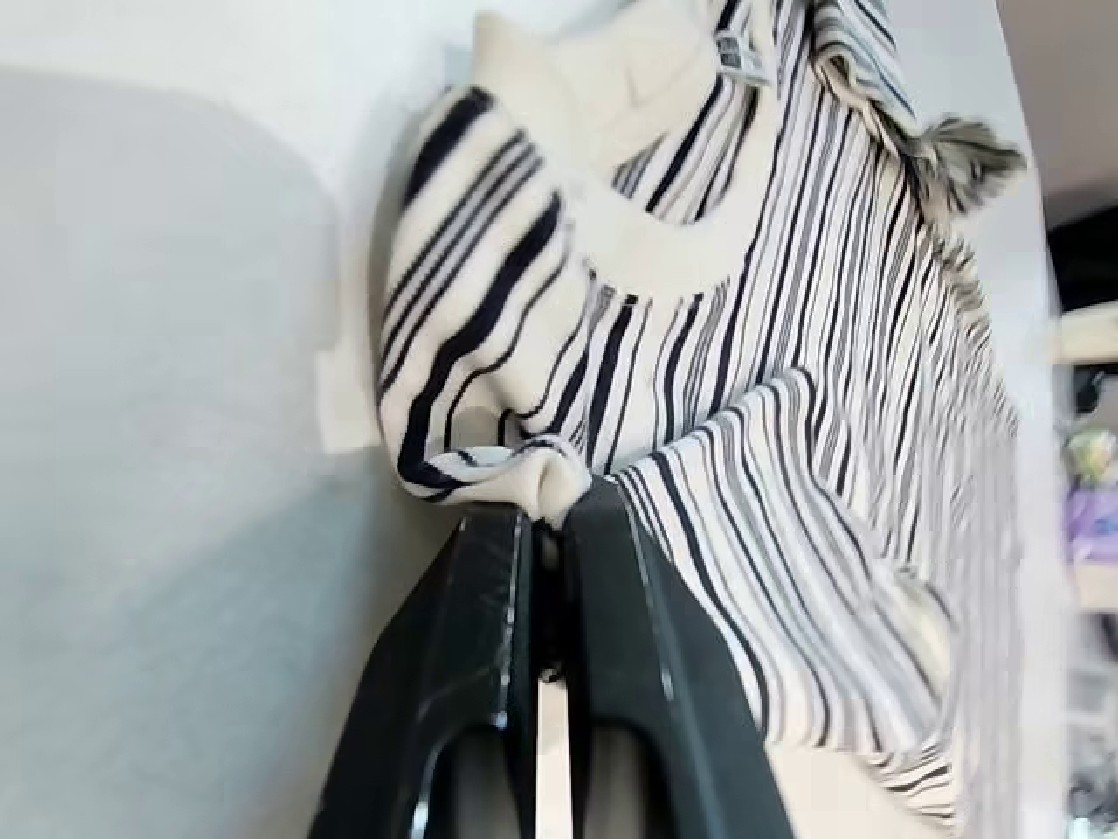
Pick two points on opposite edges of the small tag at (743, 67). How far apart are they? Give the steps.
Real size ≈ 2.3 cm
Edges: (716, 33), (759, 87)
Size in pixels = sqrt((759 - 716)^2 + (87 - 33)^2) = 69 px
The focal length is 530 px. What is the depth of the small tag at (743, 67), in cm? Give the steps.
Distance = focal length * real size / size in pixels = 530 * 2.3 / 69 = 17.7 cm
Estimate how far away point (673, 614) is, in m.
0.064
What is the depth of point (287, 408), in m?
0.083
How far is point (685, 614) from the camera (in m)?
0.065
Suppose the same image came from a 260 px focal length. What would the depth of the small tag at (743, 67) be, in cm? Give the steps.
Distance = focal length * real size / size in pixels = 260 * 2.3 / 69 = 8.7 cm
